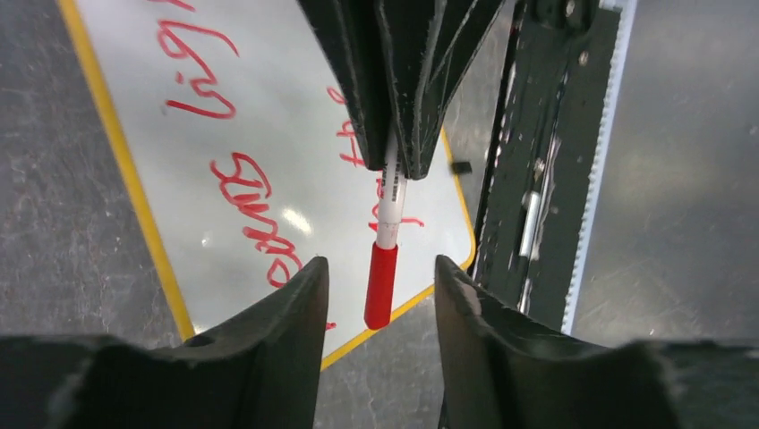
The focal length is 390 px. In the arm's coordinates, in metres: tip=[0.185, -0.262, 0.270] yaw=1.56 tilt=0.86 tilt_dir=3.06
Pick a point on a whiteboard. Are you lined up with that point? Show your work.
Whiteboard: pixel (219, 102)
Going straight down, the gripper lands at: (378, 259)
Offset right in the image: about -0.088 m
Offset up in the image: about 0.084 m
Image right, in the arm's axes = (cos(yaw), sin(yaw)) = (cos(1.56), sin(1.56)) = (0.011, 1.000)
Image up, in the arm's axes = (-sin(yaw), cos(yaw)) = (-1.000, 0.011)
Move = offset right * image right + offset up * image up = -0.088 * (0.011, 1.000) + 0.084 * (-1.000, 0.011) = (-0.085, -0.087) m
Goal = tip + move = (0.185, -0.262) + (-0.085, -0.087) = (0.100, -0.349) m
Length of the move = sqrt((-0.085)^2 + (-0.087)^2) = 0.122 m
Lined up (within 0.02 m)? 0.122 >= 0.02, so no
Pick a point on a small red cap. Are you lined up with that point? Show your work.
Small red cap: pixel (378, 308)
Going straight down, the gripper lands at: (378, 259)
Offset right in the image: about 0.000 m
Offset up in the image: about -0.023 m
Image right, in the arm's axes = (cos(yaw), sin(yaw)) = (cos(1.56), sin(1.56)) = (0.011, 1.000)
Image up, in the arm's axes = (-sin(yaw), cos(yaw)) = (-1.000, 0.011)
Move = offset right * image right + offset up * image up = 0.000 * (0.011, 1.000) + (-0.023) * (-1.000, 0.011) = (0.023, 0.000) m
Goal = tip + move = (0.185, -0.262) + (0.023, 0.000) = (0.208, -0.262) m
Length of the move = sqrt(0.023^2 + 0.000^2) = 0.023 m
Lined up (within 0.02 m)? 0.023 >= 0.02, so no
